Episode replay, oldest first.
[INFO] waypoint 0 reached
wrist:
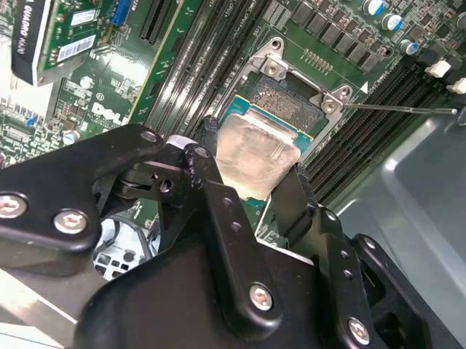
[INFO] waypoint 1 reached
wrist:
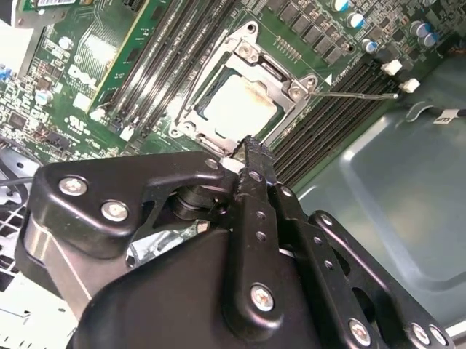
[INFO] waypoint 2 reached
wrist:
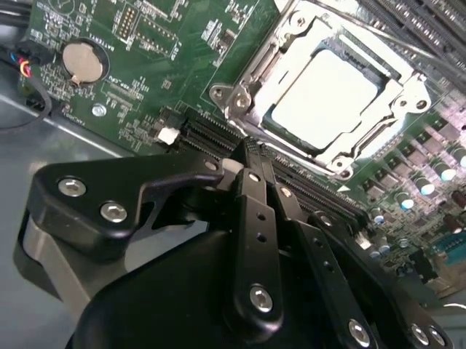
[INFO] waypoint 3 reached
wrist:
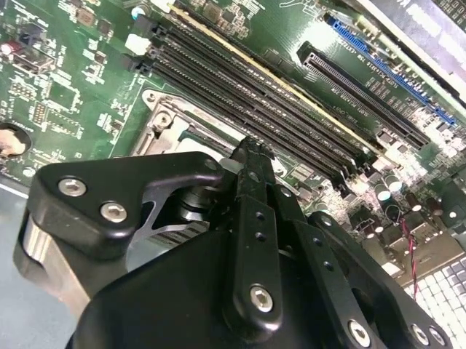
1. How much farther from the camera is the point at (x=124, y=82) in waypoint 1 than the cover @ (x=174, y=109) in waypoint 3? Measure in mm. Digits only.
34
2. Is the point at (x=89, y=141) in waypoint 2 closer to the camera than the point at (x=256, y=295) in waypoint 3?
no
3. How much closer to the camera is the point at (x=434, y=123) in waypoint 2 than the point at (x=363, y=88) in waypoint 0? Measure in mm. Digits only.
29
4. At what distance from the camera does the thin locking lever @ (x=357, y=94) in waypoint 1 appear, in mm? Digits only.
207
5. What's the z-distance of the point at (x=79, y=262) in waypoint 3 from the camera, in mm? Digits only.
66
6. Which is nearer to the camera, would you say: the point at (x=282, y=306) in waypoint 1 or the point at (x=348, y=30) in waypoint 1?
point at (x=282, y=306) in waypoint 1
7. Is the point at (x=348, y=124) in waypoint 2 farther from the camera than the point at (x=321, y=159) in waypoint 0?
no
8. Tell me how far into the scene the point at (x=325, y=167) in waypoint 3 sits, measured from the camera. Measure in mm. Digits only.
185
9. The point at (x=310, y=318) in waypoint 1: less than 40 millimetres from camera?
no
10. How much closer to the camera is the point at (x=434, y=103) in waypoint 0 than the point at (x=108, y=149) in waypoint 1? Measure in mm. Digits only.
45
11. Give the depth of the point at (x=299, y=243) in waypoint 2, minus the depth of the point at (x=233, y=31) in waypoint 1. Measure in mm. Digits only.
-95
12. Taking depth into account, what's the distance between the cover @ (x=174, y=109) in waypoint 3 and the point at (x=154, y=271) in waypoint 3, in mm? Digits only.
119
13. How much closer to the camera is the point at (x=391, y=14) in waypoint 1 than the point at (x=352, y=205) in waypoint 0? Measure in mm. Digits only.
48
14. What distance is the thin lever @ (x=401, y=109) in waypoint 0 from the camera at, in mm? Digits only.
192
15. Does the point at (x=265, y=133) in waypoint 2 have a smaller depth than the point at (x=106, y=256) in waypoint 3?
no
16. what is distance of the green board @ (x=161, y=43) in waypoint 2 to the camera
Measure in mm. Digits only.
143
